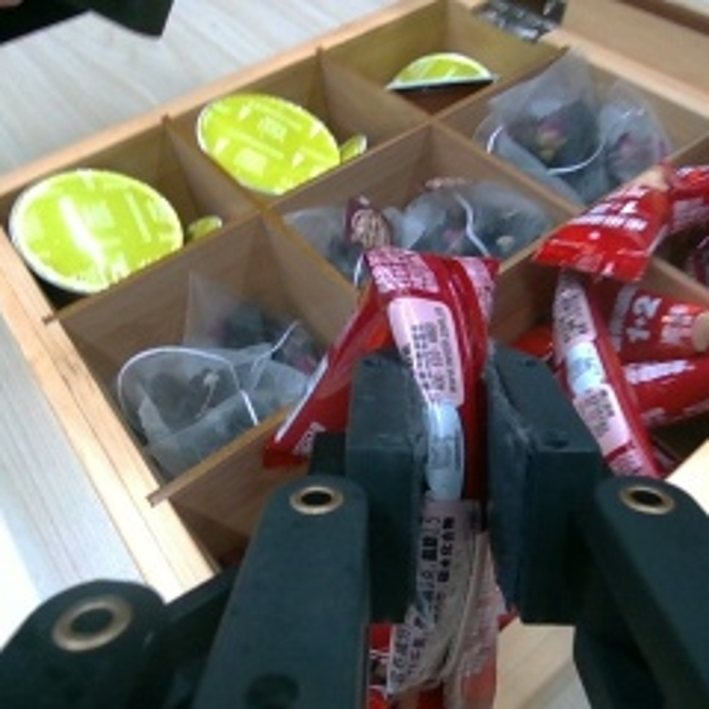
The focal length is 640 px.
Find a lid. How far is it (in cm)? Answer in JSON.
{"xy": [93, 225], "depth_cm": 21.3}
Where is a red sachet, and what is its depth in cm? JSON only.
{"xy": [604, 243], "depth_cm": 16.0}
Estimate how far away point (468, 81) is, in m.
0.233
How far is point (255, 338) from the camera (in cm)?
20.6
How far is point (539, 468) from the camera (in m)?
0.072
